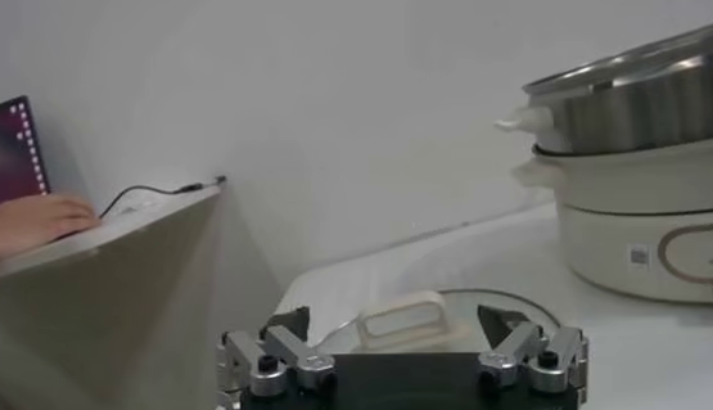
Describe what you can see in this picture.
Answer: A robot gripper faces a white table with a clear lid and a cream and steel cooking pot on it, while a person's hand rests by a laptop on the left.
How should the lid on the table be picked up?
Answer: Gently, by its handle
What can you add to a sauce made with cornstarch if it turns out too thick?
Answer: A little water or stock
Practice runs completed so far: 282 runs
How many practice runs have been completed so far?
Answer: 282 practice runs have been completed so far.
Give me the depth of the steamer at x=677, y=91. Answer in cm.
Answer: 30.6 cm
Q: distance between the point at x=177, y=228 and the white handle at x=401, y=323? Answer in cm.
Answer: 57.4 cm
